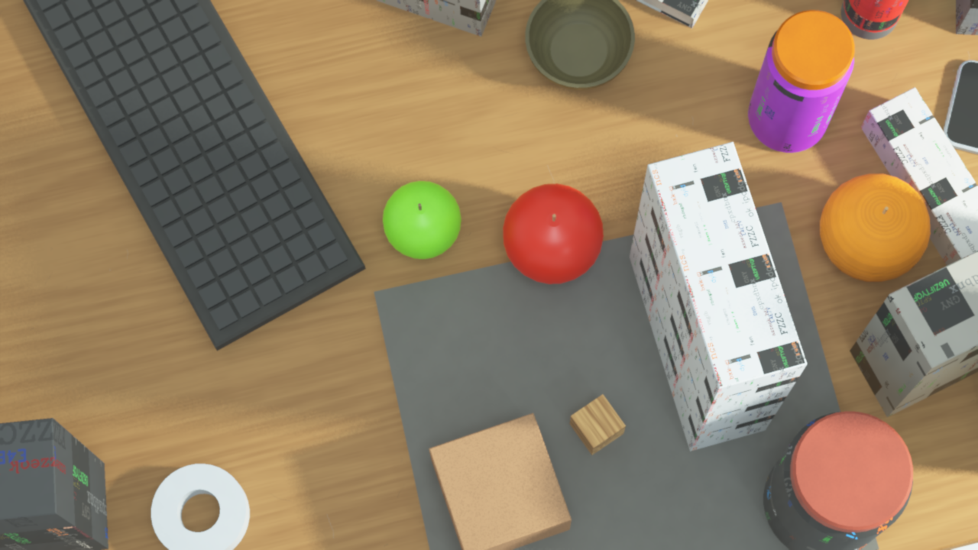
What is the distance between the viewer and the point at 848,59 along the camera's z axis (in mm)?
1374

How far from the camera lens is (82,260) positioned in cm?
149.2

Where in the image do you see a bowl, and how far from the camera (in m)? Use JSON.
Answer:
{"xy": [580, 41], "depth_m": 1.532}

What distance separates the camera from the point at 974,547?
2351 mm

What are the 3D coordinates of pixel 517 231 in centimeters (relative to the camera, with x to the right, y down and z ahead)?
(2.1, -3.2, 142.8)

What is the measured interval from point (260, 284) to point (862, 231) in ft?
1.488

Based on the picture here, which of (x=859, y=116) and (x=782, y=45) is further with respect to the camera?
(x=859, y=116)

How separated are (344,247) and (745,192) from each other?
0.351m

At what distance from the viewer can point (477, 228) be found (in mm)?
1495

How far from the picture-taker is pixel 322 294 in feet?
4.861

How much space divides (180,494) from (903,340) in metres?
0.536

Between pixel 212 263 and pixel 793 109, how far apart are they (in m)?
0.454

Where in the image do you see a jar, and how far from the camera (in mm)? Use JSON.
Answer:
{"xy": [801, 81], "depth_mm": 1371}

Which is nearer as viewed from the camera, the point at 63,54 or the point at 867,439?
the point at 867,439

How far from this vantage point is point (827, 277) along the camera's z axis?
1.480m

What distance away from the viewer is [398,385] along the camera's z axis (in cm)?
145.9

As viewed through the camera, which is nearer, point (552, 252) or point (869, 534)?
point (869, 534)

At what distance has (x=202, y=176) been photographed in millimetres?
1492

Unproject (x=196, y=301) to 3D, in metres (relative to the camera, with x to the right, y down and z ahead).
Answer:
(-0.223, 0.020, 1.467)
